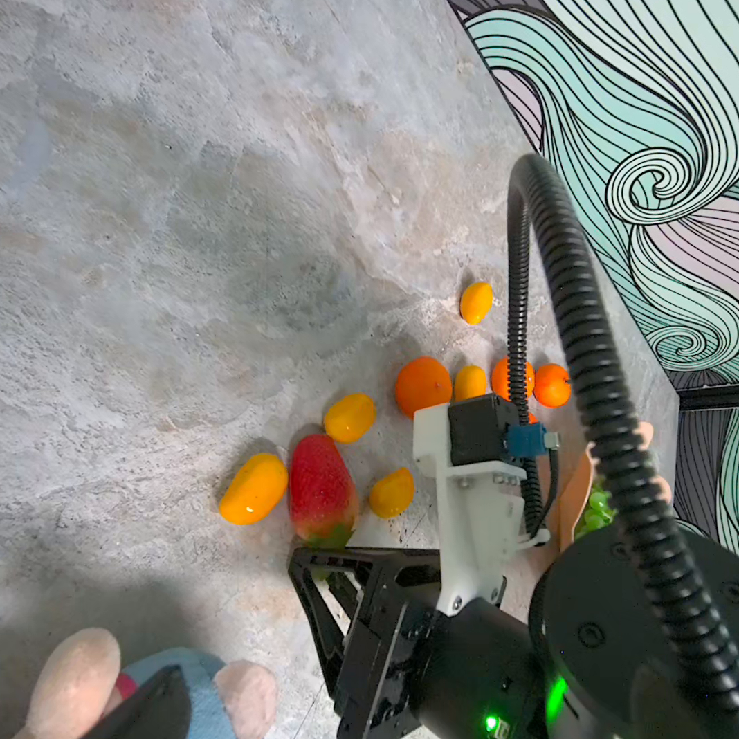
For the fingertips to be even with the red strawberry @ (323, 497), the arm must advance 0.148 m.
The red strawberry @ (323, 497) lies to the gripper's left.
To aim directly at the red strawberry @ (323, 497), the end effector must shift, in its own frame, down.
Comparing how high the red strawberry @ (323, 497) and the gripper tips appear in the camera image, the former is higher.
